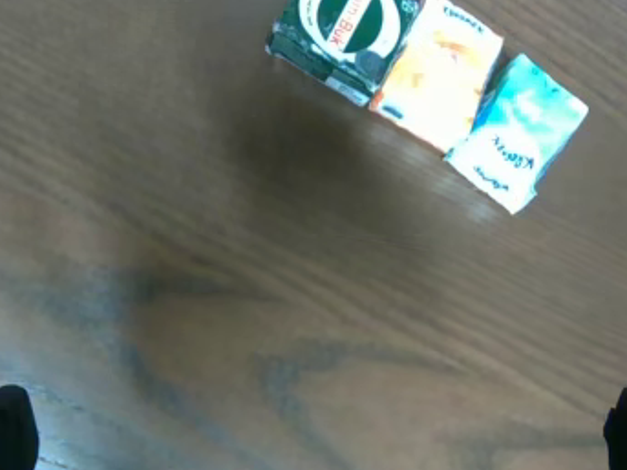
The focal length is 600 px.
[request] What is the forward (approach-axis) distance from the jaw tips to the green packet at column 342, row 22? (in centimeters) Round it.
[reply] The green packet at column 342, row 22 is 25 cm ahead.
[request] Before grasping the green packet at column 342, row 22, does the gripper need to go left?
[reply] no
